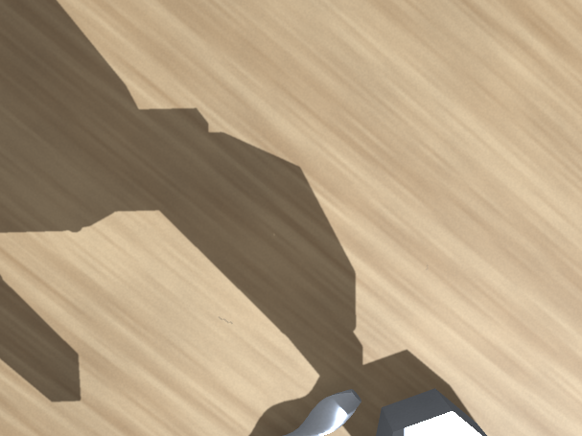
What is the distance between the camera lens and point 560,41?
0.162m

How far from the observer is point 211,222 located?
163 millimetres

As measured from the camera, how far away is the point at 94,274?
0.534 feet

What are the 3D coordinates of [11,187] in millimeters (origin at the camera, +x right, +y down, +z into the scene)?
(-86, -9, 160)

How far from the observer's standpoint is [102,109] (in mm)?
159

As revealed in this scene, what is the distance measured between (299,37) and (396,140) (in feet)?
0.143

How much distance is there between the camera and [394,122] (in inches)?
6.38

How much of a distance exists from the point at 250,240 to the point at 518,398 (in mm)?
102

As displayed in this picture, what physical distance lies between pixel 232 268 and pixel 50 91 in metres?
0.078

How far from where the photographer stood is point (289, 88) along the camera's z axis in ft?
0.526

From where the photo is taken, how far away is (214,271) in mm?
164

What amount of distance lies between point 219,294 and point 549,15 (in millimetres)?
135

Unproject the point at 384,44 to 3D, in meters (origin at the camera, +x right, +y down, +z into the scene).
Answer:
(0.029, -0.054, 0.160)

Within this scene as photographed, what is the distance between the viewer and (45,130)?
0.159 meters

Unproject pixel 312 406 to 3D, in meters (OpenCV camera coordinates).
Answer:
(0.007, 0.061, 0.168)

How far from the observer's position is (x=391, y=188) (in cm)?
16.4
